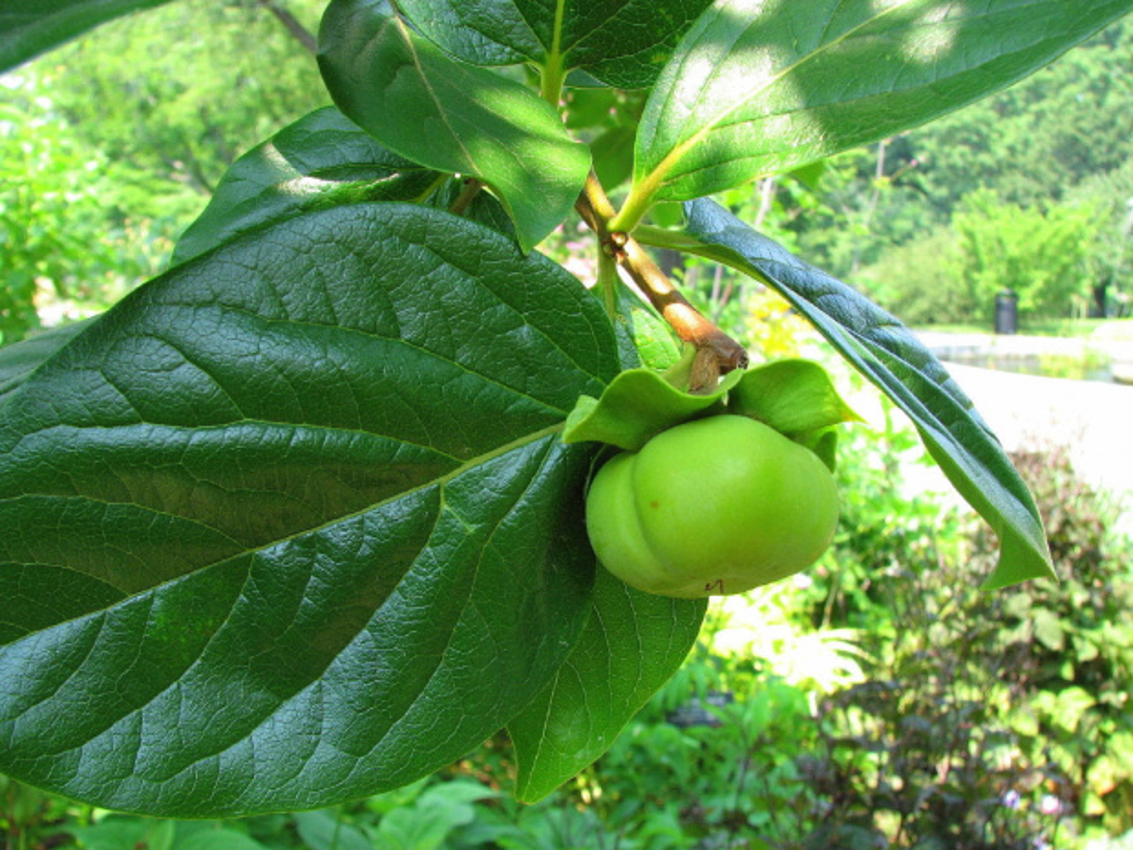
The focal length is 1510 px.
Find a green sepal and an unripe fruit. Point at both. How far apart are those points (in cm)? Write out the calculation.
Green sepal: pixel (640, 410), depth ≈ 25.6 cm
Unripe fruit: pixel (711, 509), depth ≈ 24.9 cm
Difference across the image ≈ 2.0 cm
Depth difference = 25.6 - 24.9 = 0.7 cm
Distance = √(difference across the image² + depth difference²) = √(2.0² + 0.7²) = 2.1 cm
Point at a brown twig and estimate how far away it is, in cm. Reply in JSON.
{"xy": [662, 295], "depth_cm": 28.2}
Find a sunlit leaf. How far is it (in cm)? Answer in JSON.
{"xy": [894, 379], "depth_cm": 26.7}
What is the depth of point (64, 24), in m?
0.284
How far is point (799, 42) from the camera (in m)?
0.289
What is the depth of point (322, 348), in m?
0.259
